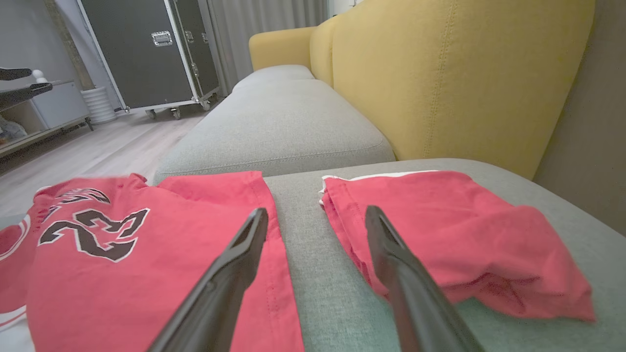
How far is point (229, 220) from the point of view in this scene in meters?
0.234

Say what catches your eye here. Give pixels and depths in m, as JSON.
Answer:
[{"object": "yellow backrest", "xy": [440, 73], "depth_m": 0.419}, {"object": "jersey", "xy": [122, 274], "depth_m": 0.185}]

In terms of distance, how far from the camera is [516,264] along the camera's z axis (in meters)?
0.133

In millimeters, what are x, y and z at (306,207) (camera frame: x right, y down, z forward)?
(-8, 13, 265)

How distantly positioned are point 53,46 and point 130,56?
3.634 ft

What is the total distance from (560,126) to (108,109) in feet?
11.529

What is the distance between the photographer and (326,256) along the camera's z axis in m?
0.200

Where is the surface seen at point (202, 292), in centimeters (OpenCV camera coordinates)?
(-3.2, 2.7, 6.8)

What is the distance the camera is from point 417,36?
44.0cm

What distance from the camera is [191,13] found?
2280 mm

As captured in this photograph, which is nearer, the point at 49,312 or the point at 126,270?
the point at 49,312

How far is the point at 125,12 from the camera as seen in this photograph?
1831 millimetres

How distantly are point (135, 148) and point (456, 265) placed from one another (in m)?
2.104

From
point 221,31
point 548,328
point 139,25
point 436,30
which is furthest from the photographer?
point 221,31

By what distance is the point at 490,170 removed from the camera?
347 millimetres

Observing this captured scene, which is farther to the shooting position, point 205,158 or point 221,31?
point 221,31

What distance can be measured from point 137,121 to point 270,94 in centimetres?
225.1

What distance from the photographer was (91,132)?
226.8 cm
